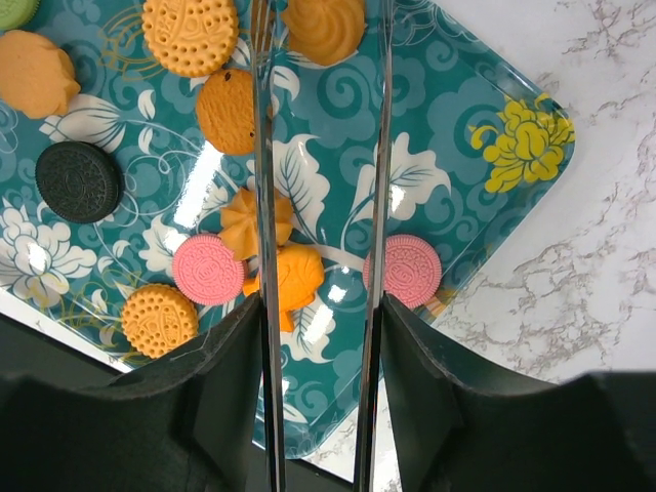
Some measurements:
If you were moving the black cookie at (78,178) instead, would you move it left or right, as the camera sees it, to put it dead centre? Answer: right
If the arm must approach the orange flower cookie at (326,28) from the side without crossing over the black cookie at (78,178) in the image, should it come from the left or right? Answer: right
